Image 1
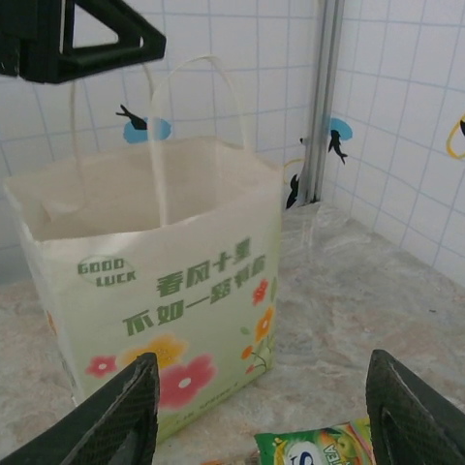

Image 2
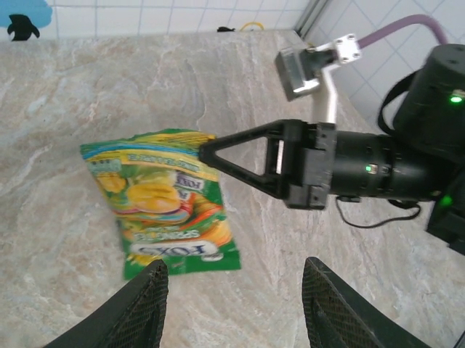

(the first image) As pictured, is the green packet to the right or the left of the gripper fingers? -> right
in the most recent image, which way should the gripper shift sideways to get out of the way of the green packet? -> right
